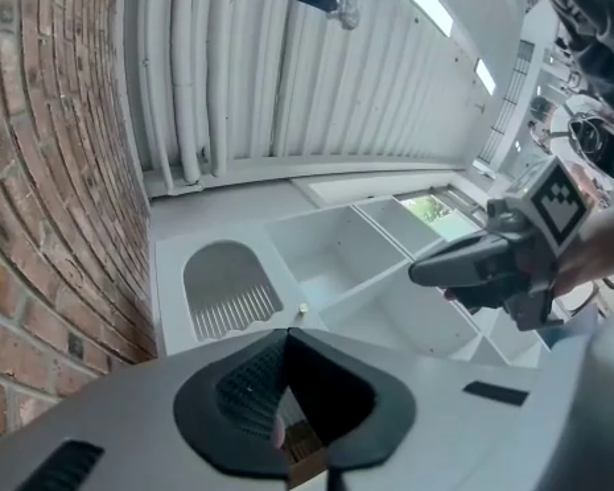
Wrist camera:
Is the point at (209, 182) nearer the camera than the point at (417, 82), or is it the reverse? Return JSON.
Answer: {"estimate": "point at (209, 182)"}
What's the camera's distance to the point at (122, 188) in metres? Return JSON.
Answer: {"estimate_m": 0.53}
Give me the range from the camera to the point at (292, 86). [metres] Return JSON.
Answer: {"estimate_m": 1.20}
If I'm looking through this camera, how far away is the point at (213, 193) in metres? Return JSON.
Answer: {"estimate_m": 1.25}
